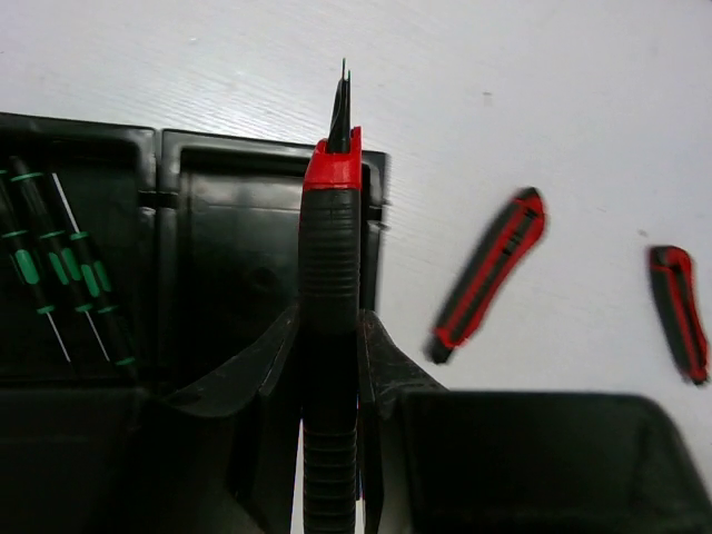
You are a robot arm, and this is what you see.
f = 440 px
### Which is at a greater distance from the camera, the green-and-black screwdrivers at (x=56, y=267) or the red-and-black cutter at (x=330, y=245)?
The green-and-black screwdrivers.

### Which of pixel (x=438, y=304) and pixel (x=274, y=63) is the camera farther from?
Pixel (x=438, y=304).

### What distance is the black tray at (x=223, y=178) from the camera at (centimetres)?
29.2 centimetres.

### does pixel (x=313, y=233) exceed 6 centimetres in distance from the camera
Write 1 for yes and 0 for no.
1

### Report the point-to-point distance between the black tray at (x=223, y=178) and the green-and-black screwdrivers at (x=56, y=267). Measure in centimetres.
11.5 centimetres.

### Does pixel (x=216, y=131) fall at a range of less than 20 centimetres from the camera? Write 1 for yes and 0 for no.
0

